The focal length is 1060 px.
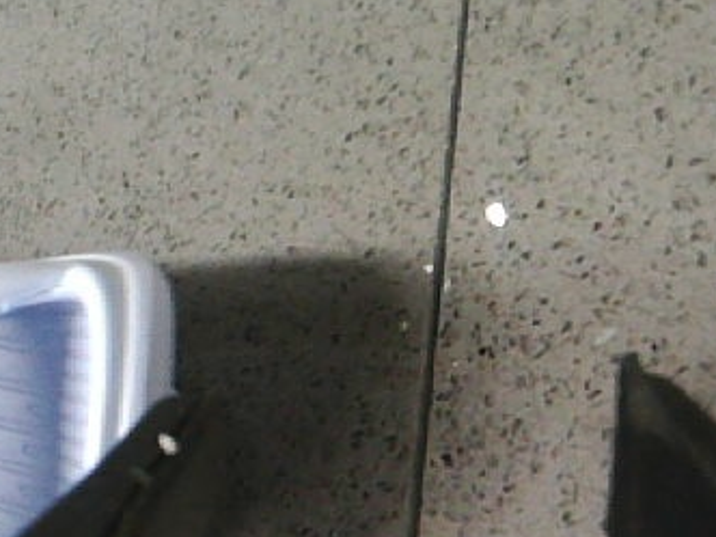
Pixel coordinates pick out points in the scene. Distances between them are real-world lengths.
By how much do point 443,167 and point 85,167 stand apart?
5.48 inches

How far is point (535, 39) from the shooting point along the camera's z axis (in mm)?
251

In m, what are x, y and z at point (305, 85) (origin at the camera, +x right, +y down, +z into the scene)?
(-0.015, -0.051, 0.294)

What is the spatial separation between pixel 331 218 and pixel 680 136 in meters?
0.093

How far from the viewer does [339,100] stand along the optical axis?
0.284m

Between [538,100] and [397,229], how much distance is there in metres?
0.046

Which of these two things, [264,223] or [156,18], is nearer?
[264,223]

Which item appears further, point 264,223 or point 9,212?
point 9,212

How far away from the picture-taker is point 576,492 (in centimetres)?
21.5

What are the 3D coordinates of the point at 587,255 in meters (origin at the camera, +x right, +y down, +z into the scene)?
(0.049, -0.003, 0.227)

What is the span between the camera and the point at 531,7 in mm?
254

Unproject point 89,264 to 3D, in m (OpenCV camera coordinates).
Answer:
(-0.057, -0.001, 0.228)

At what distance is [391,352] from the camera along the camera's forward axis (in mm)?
251

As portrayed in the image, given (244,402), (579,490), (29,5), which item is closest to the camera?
(579,490)

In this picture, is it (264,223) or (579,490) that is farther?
(264,223)

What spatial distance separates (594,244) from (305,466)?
3.42 inches

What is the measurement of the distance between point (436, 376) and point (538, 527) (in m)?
0.041

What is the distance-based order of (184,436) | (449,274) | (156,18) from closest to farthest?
(184,436) → (449,274) → (156,18)

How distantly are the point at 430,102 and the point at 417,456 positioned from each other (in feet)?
0.286

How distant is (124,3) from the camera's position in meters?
0.358

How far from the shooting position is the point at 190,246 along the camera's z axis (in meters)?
0.303

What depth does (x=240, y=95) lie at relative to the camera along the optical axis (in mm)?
309

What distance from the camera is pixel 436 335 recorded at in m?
0.246
